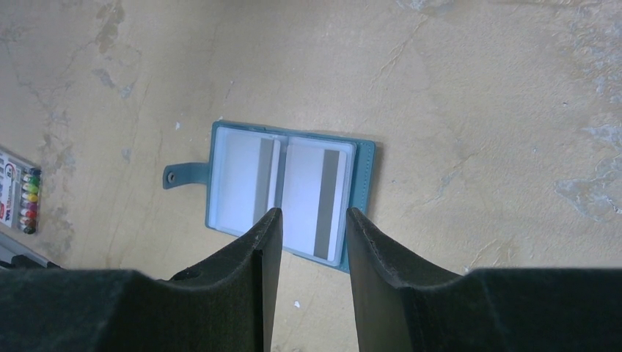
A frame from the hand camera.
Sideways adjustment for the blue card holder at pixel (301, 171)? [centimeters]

1.1 cm left

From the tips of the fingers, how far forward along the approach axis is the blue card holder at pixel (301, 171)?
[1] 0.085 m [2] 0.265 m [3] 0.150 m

1

